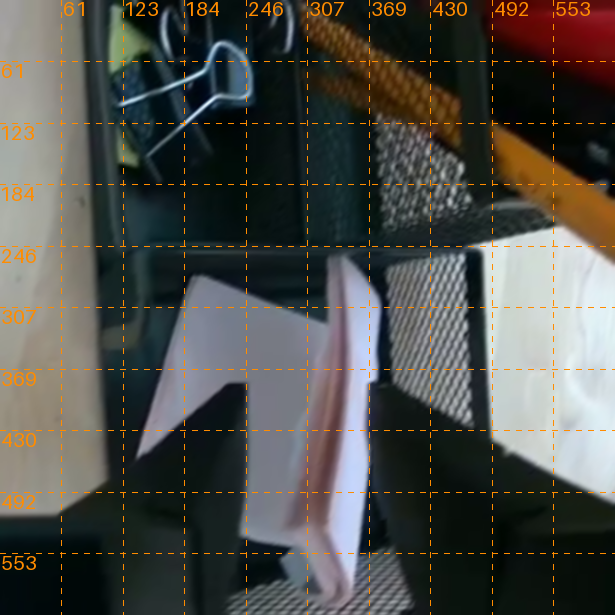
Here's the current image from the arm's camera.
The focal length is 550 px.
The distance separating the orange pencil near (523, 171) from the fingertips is 5.8 centimetres.
